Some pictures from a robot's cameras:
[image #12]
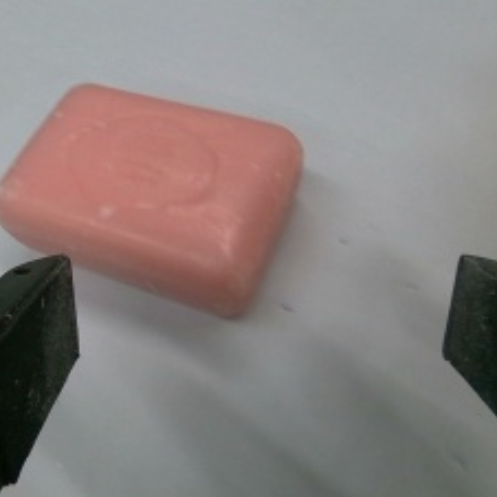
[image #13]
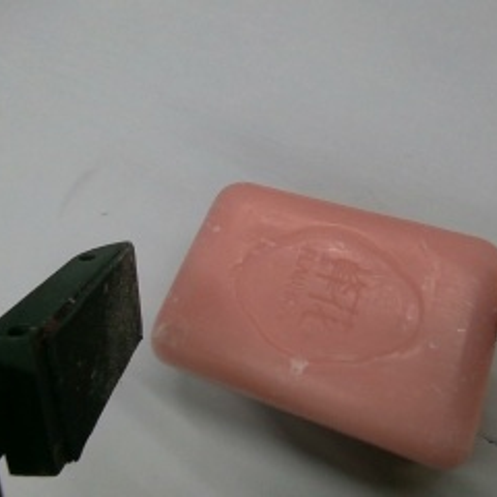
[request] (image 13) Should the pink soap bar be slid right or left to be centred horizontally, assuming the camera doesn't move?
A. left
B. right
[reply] A.
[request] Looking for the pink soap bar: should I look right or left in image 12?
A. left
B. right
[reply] A.
